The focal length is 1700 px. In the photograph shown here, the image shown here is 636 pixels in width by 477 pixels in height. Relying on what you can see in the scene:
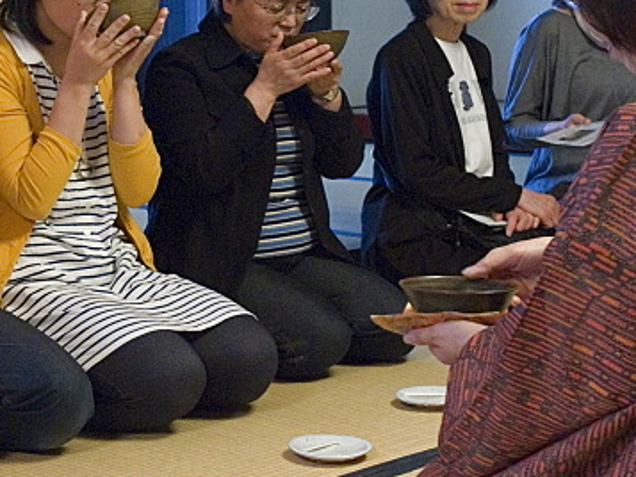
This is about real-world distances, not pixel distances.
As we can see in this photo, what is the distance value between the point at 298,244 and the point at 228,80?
0.51 m

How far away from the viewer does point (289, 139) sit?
4010 millimetres

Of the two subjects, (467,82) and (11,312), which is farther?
(467,82)

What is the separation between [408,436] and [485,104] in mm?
1267

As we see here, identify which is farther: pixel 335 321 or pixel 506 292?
pixel 335 321

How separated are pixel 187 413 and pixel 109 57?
75 centimetres

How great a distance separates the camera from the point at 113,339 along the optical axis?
333 cm

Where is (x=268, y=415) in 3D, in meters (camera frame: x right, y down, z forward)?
(-0.10, 0.37, 3.55)

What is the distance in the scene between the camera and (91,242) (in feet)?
11.8

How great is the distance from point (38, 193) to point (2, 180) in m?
0.08

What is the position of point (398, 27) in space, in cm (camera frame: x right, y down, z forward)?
(46, -124, 1015)

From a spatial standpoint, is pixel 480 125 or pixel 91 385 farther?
pixel 480 125

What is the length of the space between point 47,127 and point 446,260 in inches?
49.6

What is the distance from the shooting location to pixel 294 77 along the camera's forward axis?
3691mm

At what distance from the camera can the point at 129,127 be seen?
11.5ft

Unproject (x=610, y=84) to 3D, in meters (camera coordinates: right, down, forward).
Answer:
(0.75, -0.40, 4.51)

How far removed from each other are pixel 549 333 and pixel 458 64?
247 centimetres

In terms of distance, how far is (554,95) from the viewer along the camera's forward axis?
455 centimetres

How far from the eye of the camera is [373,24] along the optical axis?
10.1 meters

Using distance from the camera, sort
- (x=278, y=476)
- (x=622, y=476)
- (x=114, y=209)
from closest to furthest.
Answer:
1. (x=622, y=476)
2. (x=278, y=476)
3. (x=114, y=209)

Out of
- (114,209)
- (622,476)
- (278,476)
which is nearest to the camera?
(622,476)

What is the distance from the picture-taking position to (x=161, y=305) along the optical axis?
11.7ft

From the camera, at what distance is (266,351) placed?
11.6 feet
